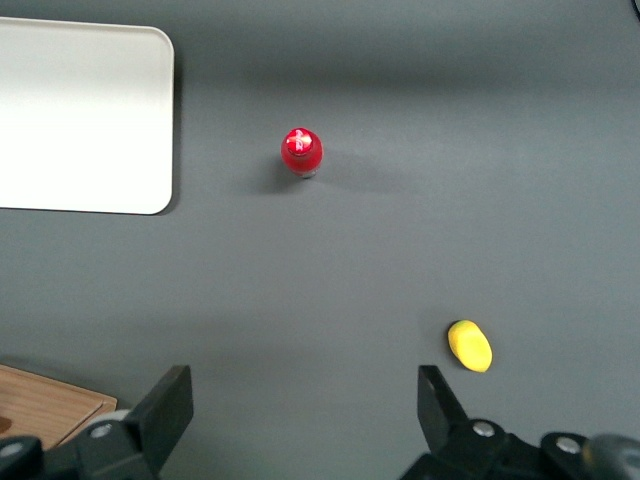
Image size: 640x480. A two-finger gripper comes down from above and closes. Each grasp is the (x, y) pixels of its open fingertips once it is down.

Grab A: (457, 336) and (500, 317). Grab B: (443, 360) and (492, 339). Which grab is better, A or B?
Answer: B

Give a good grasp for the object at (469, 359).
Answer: [[444, 354], [487, 334]]

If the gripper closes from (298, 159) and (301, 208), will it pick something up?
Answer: No

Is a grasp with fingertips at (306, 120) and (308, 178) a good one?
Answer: Yes

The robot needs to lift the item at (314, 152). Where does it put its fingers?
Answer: [[276, 151], [327, 151]]

